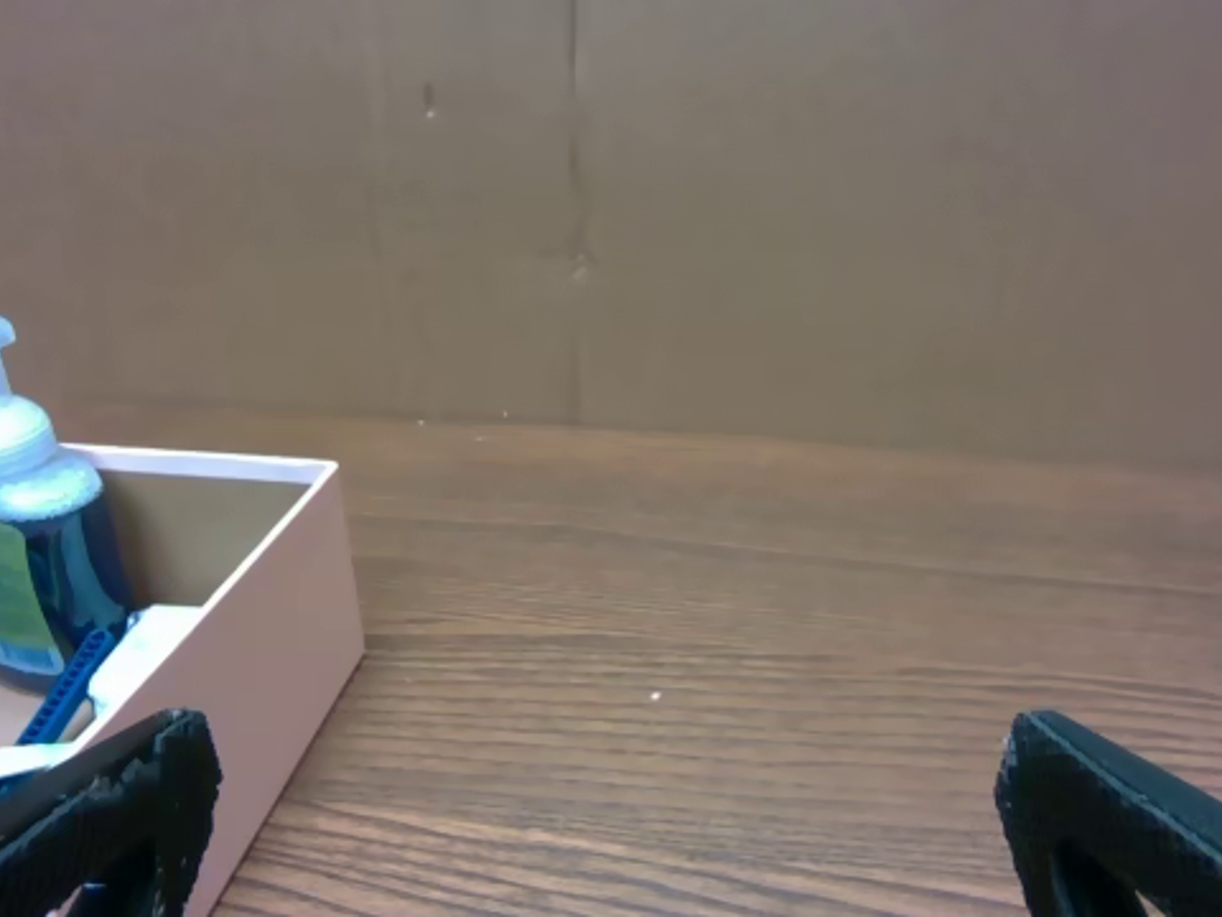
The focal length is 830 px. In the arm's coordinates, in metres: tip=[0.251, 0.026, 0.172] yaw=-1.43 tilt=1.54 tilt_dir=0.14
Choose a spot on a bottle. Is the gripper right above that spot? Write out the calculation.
Bottle: at (11, 495)
Spot straight below the gripper: below the picture
Gap right in the picture ≈ -0.234 m
Gap up in the picture ≈ 0.216 m
Picture right, in the arm's axes = (cos(yaw), sin(yaw)) = (cos(-1.43), sin(-1.43)) = (0.140, -0.990)
Picture up, in the arm's axes = (-sin(yaw), cos(yaw)) = (0.990, 0.140)
Move = gap right × picture right + gap up × picture up = -0.234 × (0.140, -0.990) + 0.216 × (0.990, 0.140) = (0.181, 0.262) m
Target = tip + move = (0.251, 0.026) + (0.181, 0.262) = (0.432, 0.288) m
Distance to move = √(0.181² + 0.262²) = 0.318 m
Lined up (within 0.02 m)? 0.318 ≥ 0.02, so no
